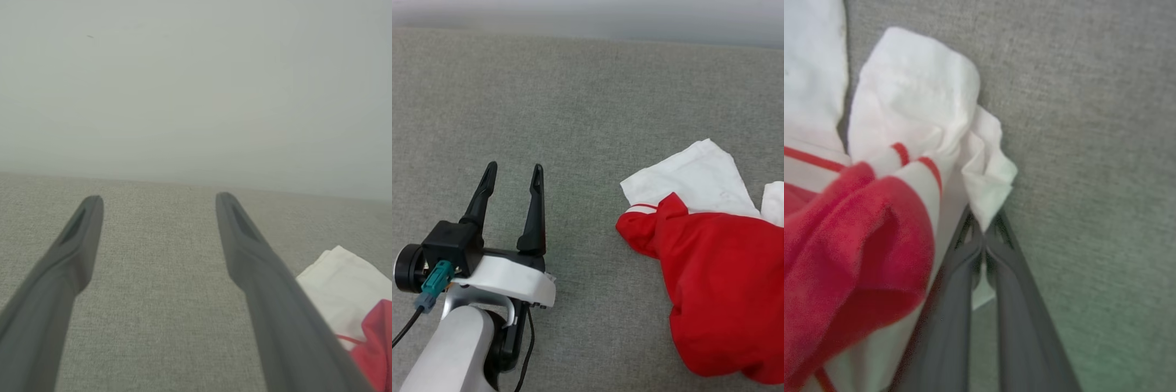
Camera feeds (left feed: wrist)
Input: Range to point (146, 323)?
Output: 20.5 cm
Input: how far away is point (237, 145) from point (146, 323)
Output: 41.7 cm
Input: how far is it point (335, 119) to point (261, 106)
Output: 15.3 cm
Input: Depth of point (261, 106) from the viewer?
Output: 52.1 cm
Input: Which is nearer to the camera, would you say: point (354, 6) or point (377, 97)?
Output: point (354, 6)
